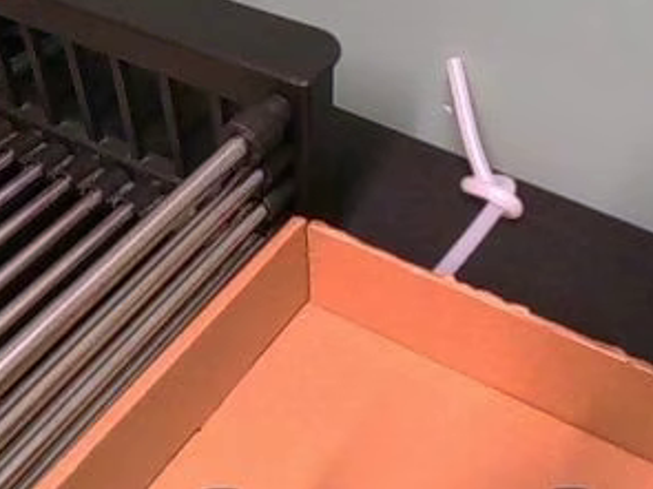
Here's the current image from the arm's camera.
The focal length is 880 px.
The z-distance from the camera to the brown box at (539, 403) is 11.1 inches.
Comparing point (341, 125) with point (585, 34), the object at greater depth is point (341, 125).
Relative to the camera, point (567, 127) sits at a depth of 13.7 inches.
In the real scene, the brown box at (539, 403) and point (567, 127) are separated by 4.9 inches, point to point.
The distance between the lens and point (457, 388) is 11.4 inches.
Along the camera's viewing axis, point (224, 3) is 12.0 inches out.
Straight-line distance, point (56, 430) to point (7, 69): 7.4 inches.
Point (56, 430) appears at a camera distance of 9.1 inches.
